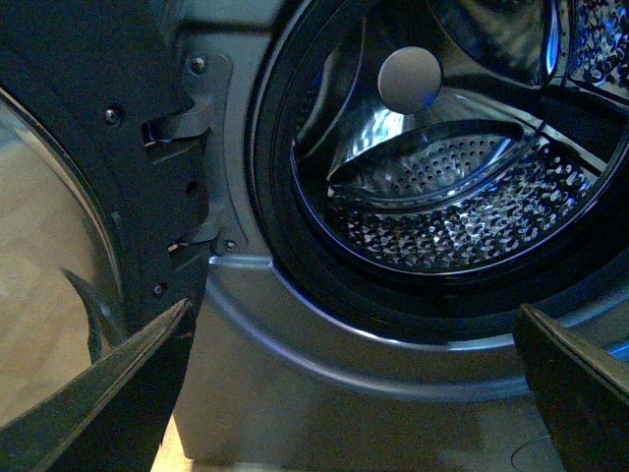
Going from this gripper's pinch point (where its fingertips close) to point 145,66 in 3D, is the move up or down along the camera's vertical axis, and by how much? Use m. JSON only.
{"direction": "up", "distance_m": 0.115}

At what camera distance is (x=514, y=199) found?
67.3cm

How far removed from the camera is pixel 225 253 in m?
0.35

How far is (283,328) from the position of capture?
39.0cm

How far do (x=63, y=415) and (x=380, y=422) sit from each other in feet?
1.51

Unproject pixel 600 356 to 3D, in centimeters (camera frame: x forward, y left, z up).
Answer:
(7.7, -5.7, -2.3)

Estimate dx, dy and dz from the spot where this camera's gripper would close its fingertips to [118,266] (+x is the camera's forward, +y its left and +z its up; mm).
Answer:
(124, 124, 4)

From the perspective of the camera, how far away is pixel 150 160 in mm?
233

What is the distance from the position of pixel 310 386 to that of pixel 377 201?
408 millimetres

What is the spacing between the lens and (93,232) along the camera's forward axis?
0.668ft

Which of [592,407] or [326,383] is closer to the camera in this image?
[592,407]

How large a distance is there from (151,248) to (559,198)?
0.61 metres

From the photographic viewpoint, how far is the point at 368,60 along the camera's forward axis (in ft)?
2.14

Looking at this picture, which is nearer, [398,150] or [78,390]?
[78,390]

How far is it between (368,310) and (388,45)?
1.514 ft

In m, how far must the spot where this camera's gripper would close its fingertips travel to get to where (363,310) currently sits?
0.30

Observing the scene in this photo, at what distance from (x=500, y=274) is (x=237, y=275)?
0.957 feet

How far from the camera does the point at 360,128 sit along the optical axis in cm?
72.6

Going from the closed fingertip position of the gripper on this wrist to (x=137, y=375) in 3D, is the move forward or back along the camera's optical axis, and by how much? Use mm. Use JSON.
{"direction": "back", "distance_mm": 30}

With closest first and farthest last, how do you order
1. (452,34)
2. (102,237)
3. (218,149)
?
(102,237)
(218,149)
(452,34)

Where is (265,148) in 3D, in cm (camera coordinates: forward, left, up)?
(29.4, 3.6, 6.9)

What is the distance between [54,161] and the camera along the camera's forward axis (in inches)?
6.96

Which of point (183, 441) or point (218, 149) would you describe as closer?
point (218, 149)

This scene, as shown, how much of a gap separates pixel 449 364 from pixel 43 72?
40.1cm

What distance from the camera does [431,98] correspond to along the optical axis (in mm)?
690

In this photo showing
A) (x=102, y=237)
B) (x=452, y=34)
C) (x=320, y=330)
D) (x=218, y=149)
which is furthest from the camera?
(x=452, y=34)

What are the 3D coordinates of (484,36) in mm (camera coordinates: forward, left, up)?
(625, -273, 329)
